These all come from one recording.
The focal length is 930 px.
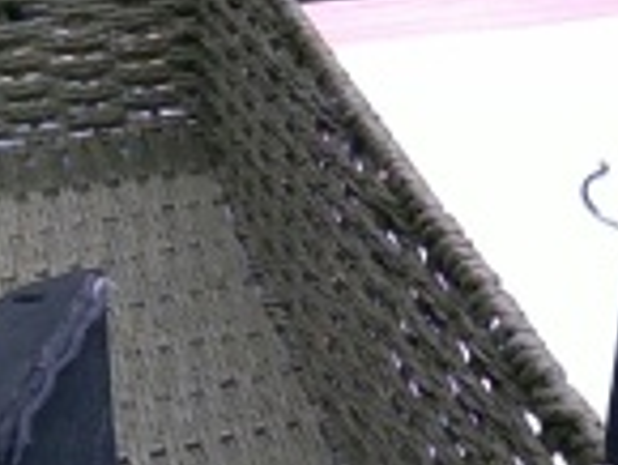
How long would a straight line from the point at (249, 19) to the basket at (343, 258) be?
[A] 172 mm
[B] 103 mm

[B] 103 mm

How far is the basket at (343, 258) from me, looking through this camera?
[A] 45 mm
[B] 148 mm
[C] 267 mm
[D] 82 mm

[C] 267 mm

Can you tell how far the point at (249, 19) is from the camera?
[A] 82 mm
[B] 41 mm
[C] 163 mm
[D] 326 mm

[D] 326 mm

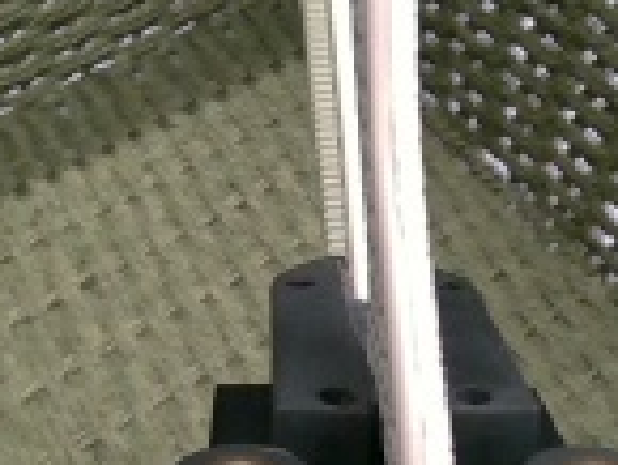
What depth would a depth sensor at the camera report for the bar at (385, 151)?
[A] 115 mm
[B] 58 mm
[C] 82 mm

[C] 82 mm

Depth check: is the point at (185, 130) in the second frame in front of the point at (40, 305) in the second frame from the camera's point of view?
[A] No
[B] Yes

[A] No

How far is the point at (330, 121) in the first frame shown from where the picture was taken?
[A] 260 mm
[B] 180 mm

[A] 260 mm

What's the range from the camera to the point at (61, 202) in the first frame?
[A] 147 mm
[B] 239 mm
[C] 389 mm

[C] 389 mm

